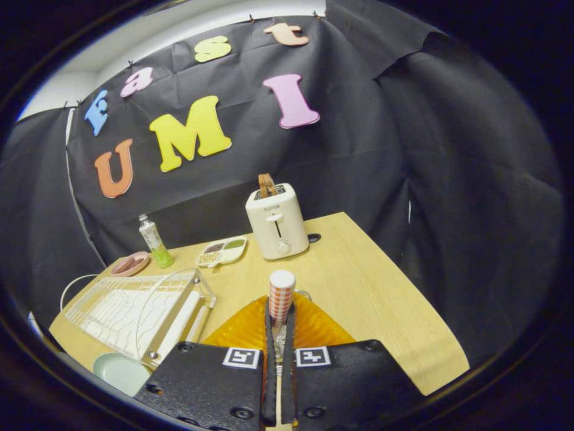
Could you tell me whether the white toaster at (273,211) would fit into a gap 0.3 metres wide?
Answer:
yes
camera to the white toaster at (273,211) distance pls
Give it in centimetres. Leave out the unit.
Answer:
40.4
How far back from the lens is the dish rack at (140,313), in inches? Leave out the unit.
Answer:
11.2
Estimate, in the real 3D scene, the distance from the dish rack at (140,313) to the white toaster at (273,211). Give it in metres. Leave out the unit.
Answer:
0.403
